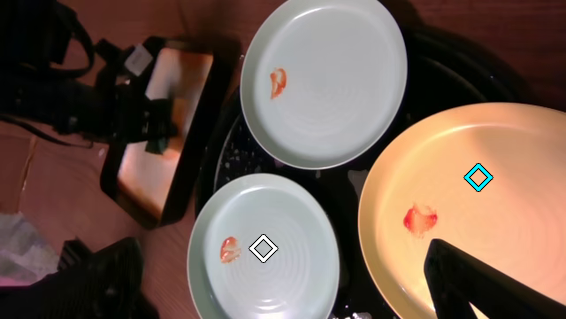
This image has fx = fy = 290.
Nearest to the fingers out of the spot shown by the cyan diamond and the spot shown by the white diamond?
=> spot shown by the cyan diamond
